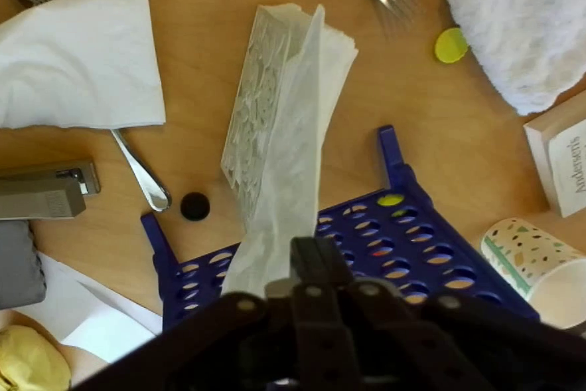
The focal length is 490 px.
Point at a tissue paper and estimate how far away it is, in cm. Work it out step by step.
Position in the image: (58, 68)
Opposite edges: (52, 0), (65, 127)
Span in pixels = sqrt((65 - 52)**2 + (127 - 0)**2) = 128 px
Physical span ~ 11.2 cm
Depth = focal length * physical span / span in pixels = 490 * 11.2 / 128 = 42.9 cm
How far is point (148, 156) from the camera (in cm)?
48.6
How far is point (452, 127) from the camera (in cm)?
50.2
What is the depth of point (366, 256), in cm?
40.5
